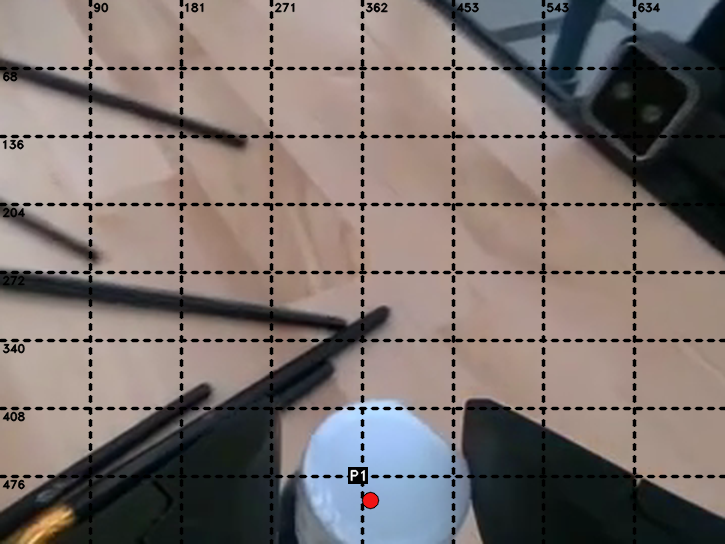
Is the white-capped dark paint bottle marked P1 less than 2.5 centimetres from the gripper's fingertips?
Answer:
Yes
